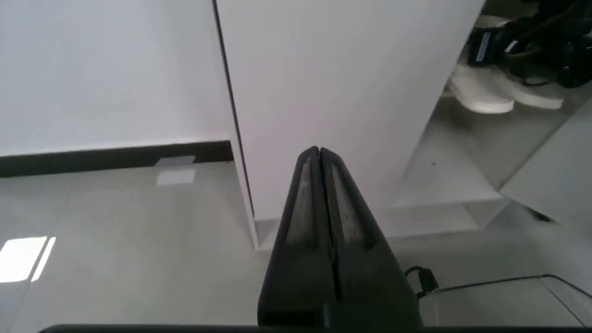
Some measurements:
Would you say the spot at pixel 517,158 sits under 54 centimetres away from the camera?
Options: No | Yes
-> Yes
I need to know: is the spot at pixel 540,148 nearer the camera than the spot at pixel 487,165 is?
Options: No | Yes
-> Yes
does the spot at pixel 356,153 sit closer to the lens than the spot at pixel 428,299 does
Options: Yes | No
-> Yes
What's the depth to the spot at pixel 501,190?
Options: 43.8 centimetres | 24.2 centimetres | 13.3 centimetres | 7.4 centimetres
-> 43.8 centimetres
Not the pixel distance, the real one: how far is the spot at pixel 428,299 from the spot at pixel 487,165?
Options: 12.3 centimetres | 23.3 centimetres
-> 23.3 centimetres
